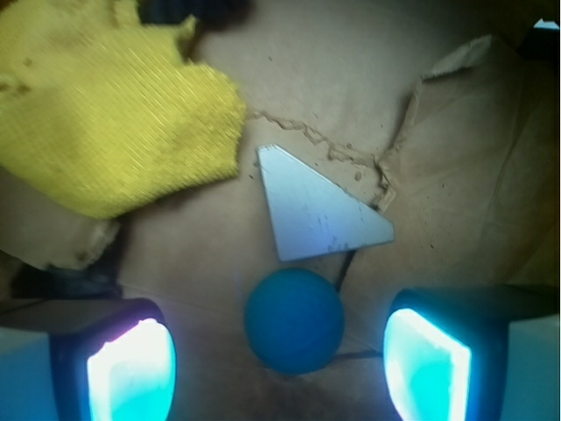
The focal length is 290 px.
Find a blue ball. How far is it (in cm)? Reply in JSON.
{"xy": [294, 317], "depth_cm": 11.2}
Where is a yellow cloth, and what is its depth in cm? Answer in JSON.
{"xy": [114, 124], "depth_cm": 10.2}
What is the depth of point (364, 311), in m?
0.13
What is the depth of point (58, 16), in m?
0.10
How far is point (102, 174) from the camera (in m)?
0.10
